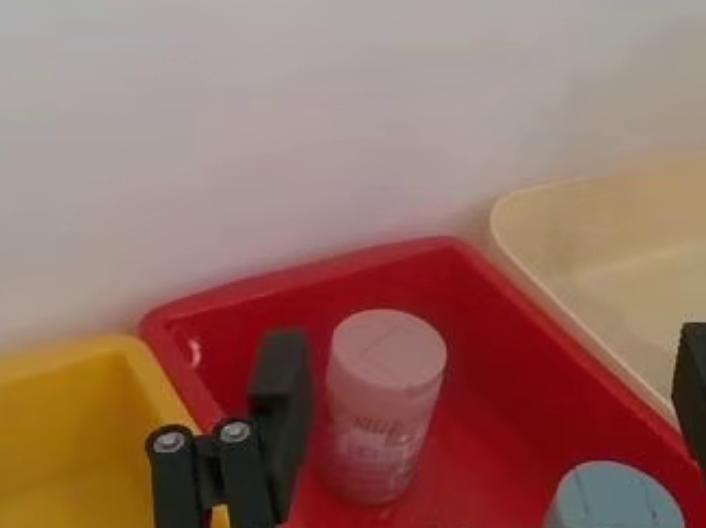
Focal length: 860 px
the pink jar maximum length: 93 millimeters
the pink jar width, estimated: 46 millimeters
the pink jar distance from viewpoint: 373 millimeters
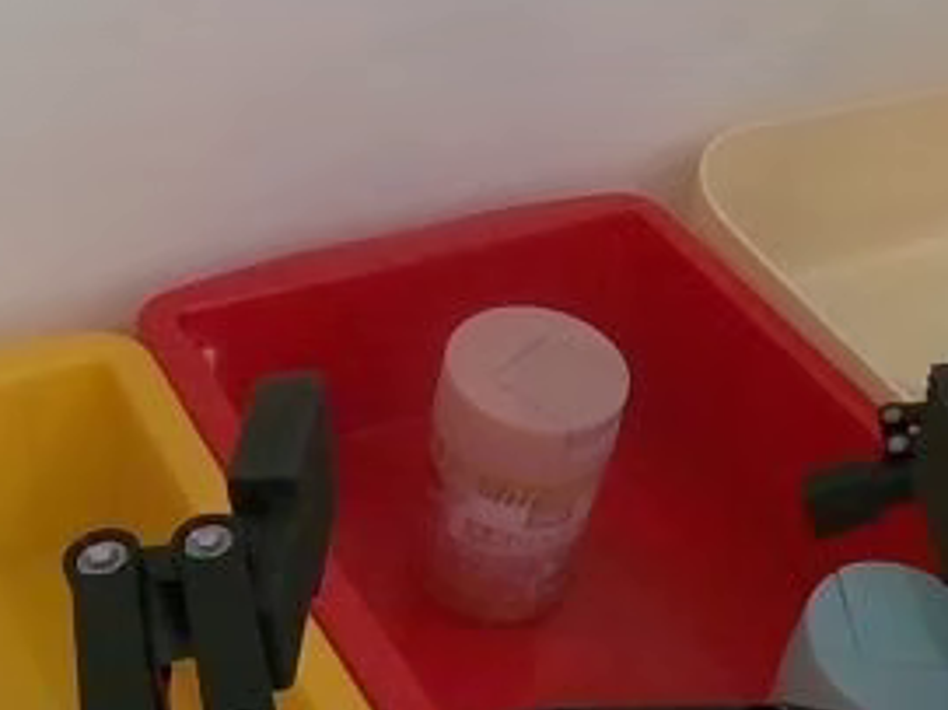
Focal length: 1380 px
the pink jar distance from viewpoint: 372 millimeters
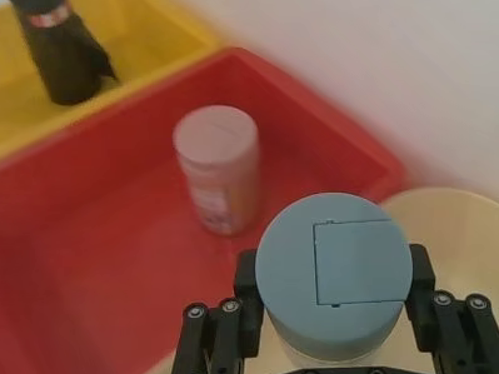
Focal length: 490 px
the pink jar distance from viewpoint: 280 millimeters
